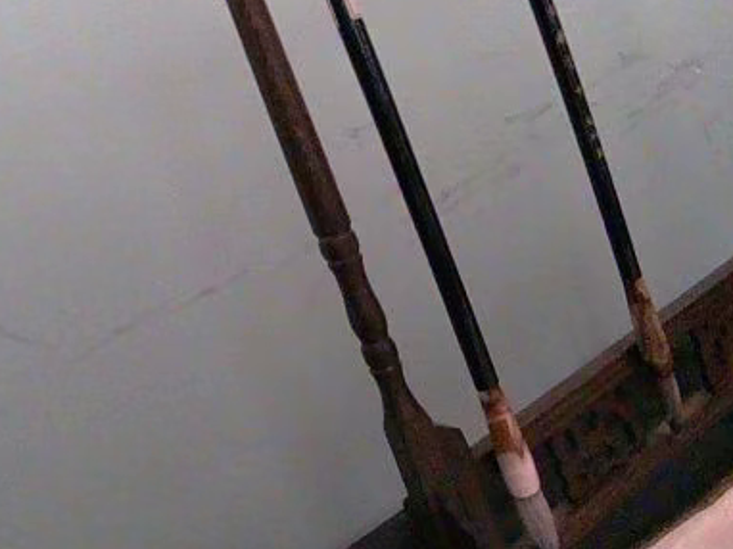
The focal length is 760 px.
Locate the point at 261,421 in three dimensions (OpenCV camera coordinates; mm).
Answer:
(-59, 82, 418)

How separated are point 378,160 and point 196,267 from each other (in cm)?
11.6

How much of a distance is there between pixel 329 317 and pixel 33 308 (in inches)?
6.22

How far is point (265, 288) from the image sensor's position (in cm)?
40.4

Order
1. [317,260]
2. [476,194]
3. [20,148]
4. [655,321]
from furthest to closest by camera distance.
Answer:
[476,194], [317,260], [20,148], [655,321]

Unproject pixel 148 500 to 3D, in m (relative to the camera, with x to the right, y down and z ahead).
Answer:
(-0.117, 0.121, 0.397)

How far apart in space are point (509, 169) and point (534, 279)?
0.07 m

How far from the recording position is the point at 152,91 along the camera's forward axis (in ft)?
1.17

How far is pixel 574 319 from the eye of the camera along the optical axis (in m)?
0.50

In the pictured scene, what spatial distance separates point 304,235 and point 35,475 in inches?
7.33

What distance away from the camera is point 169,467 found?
39.9 cm

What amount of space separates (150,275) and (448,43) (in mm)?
205

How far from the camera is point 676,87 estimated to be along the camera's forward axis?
50.2 centimetres

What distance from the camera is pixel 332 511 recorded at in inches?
17.71

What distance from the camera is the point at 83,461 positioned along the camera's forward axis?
378 millimetres

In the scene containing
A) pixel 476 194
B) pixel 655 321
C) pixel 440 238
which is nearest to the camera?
pixel 440 238

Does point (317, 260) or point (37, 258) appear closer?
point (37, 258)

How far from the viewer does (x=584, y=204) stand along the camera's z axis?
0.49 m

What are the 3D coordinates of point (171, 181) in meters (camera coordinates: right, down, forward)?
(-0.097, -0.046, 0.369)

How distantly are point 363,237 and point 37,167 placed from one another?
17.6 cm

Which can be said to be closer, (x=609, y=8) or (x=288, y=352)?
(x=288, y=352)

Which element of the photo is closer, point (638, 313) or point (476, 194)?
point (638, 313)

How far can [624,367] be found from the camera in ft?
0.98
